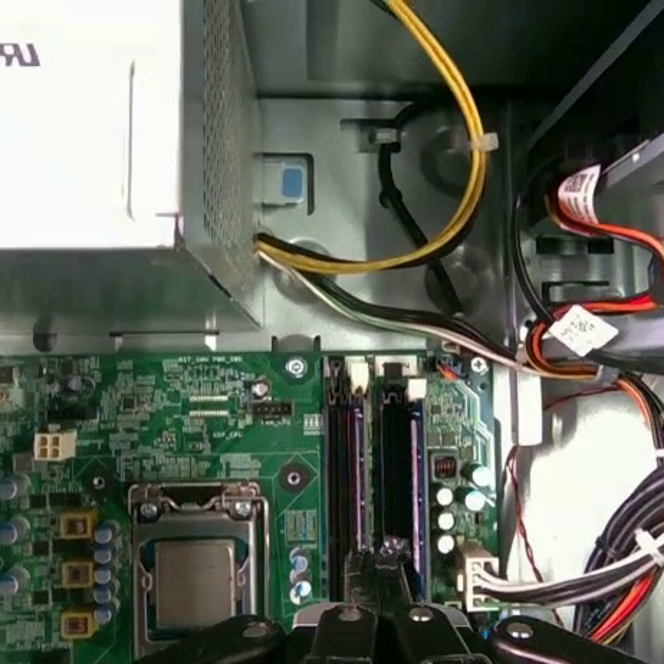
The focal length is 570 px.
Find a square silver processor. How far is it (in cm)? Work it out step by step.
Position in the image: (194, 571)
Edge pixels: (156, 586), (235, 583)
Apparent span = √((235 - 156)² + (586 - 583)²) = 79 px
Physical span ≈ 3.0 cm
Depth = focal length × physical span / apparent span = 570 × 3.0 / 79 = 21.6 cm
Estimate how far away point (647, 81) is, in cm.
15.3
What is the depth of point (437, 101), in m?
0.242
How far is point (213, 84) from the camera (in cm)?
11.7
